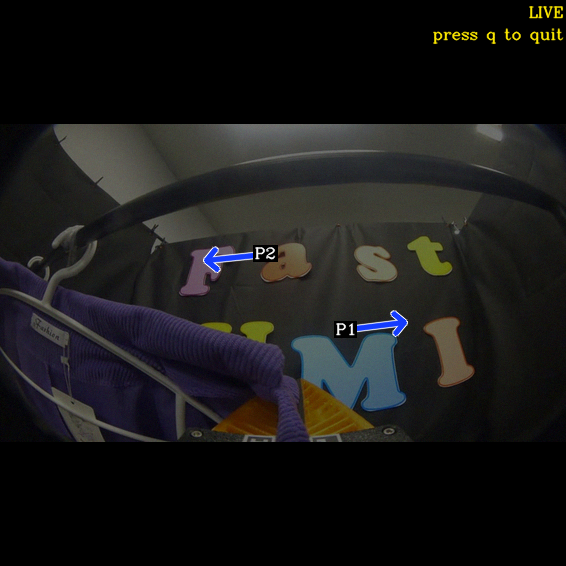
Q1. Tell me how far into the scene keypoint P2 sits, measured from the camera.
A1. 41.8 inches

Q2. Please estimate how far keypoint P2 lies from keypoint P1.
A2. 38.7 inches

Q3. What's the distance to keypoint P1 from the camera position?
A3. 23.7 inches

